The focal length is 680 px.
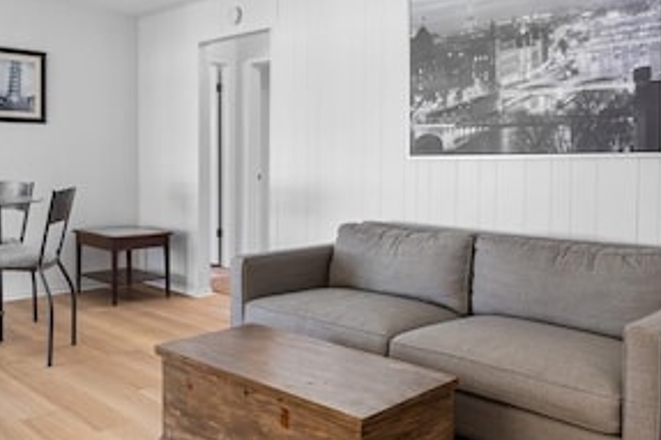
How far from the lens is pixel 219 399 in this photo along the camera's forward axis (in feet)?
7.49

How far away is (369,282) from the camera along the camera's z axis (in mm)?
3387

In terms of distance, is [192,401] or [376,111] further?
[376,111]

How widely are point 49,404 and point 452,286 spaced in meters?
1.84

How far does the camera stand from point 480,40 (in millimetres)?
3251

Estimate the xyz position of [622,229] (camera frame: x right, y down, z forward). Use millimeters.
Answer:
(1228, 27, 2886)

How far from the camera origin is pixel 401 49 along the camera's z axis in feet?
11.9

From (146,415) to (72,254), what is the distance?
110 inches

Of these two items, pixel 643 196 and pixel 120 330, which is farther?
pixel 120 330

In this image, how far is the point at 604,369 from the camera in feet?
7.11

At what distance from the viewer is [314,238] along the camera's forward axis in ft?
14.0

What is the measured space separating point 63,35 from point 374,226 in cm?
315

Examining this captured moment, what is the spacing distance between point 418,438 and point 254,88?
4970 millimetres

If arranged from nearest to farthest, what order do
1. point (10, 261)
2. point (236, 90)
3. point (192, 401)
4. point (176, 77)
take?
point (192, 401) < point (10, 261) < point (176, 77) < point (236, 90)

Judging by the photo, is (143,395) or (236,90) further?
(236,90)

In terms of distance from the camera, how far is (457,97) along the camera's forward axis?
338cm

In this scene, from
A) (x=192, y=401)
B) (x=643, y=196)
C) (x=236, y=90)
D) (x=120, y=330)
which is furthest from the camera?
(x=236, y=90)

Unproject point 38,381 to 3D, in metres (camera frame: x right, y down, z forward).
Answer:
(-1.41, 0.76, 3.37)

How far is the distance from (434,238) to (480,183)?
0.39 m

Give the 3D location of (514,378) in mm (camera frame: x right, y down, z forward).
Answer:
(596, 503, 2284)

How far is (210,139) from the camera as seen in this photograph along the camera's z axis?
17.2 ft

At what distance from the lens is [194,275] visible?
5.28 m

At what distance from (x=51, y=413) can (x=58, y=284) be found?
2.55m
